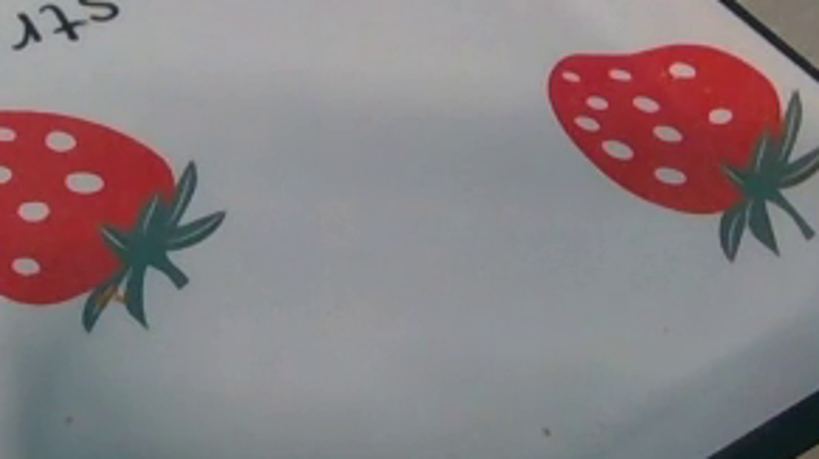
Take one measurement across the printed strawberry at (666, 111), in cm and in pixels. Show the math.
True span ≈ 5.5 cm
Endpoints: (581, 53), (787, 192)
Apparent span = sqrt((787 - 581)^2 + (192 - 53)^2) = 249 px
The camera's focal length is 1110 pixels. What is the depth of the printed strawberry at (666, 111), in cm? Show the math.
Depth = focal length * true span / apparent span = 1110 * 5.5 / 249 = 24.5 cm
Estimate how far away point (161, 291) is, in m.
0.207
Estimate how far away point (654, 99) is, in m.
0.249
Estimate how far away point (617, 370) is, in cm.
20.3
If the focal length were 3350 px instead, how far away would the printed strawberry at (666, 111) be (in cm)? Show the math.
Depth = focal length * true span / apparent span = 3350 * 5.5 / 249 = 74.0 cm
